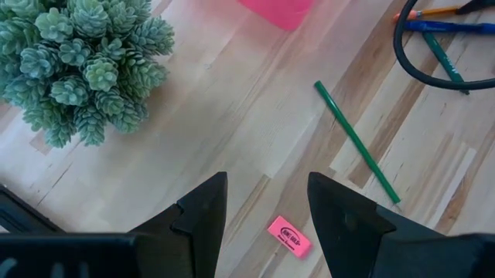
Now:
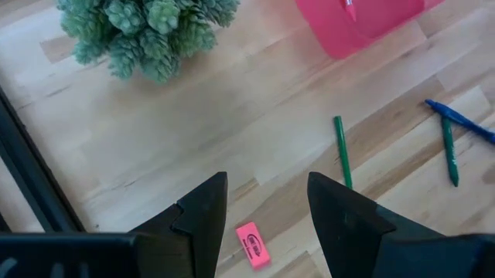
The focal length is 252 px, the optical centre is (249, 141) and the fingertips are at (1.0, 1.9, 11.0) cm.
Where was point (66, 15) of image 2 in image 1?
[23, 114]
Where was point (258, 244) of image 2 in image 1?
[294, 234]
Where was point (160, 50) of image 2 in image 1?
[116, 104]
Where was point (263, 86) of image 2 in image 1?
[234, 87]
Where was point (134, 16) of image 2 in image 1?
[78, 88]
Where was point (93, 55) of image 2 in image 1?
[66, 136]
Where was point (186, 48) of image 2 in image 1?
[141, 90]
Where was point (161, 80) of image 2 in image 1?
[133, 129]
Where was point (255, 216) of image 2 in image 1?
[280, 209]
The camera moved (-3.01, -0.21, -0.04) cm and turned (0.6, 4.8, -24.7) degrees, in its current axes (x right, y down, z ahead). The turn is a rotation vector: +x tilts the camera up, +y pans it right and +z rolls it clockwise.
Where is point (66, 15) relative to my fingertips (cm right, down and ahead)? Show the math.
In image 1: (23, 114)
Lens distortion: small
Corrected for the turn = (23, 114) rotated by (-0.6, -4.8, 24.7) degrees = (18, 11)
Disparity in x = 18 - 66 = -48 px
Pixels from centre = 18 - 249 = -231 px
Depth = (focal length * move right - pixels from centre * move ahead) / disparity = (252 * (-3.01) - (-231) * (-0.04)) / (-48) = (-758.52 - 9.24) / (-48) = -767.76 / (-48) = 16.0 cm
Right of the camera: about -11.8 cm
Down from the camera: about -8.1 cm
Offset = (right, down, depth) - fingertips = (-11.8, -8.1, 16.0) - (1.0, 1.9, 11.0) = (-12.8, -10.0, 5.0) cm
Between the fingers? no
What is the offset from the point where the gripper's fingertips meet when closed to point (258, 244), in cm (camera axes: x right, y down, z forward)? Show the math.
In image 1: (294, 234)
Lens distortion: small
Corrected for the turn = (294, 234) rotated by (-0.6, -4.8, 24.7) degrees = (230, 242)
Disparity in x = 230 - 258 = -28 px
Pixels from centre = 230 - 249 = -19 px
Depth = (focal length * move right - pixels from centre * move ahead) / disparity = (252 * (-3.01) - (-19) * (-0.04)) / (-28) = (-758.52 - 0.76) / (-28) = -759.28 / (-28) = 27.1 cm
Right of the camera = (x - centre x) * depth / focal length = (258 - 249) * 27.1 / 252 = 1.0 cm
Down from the camera = (y - centre y) * depth / focal length = (244 - 141) * 27.1 / 252 = 11.1 cm
Offset = (right, down, depth) - fingertips = (1.0, 11.1, 27.1) - (1.0, 1.9, 11.0) = (0.0, 9.2, 16.1) cm
Between the fingers? no
